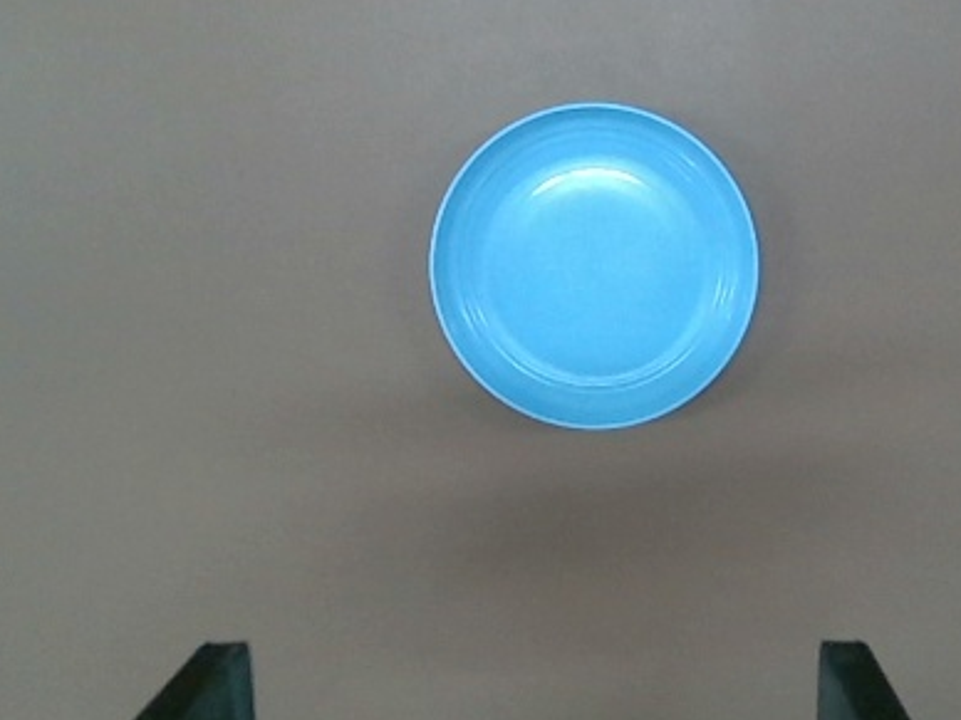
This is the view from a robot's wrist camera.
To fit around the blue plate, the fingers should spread 195 millimetres.
